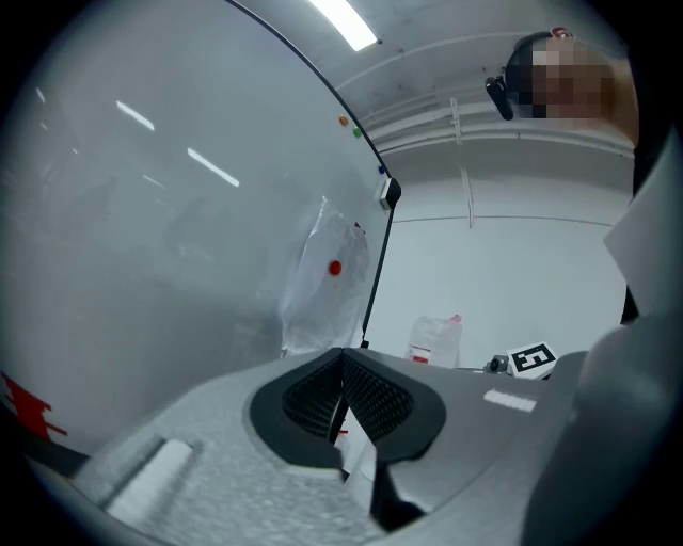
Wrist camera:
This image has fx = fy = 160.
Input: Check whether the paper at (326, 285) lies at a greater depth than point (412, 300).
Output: no
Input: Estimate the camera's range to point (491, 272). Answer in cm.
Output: 81.3
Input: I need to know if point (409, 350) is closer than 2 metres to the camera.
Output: yes
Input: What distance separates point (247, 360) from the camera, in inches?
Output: 8.0
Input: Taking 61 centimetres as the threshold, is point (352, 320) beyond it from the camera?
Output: no
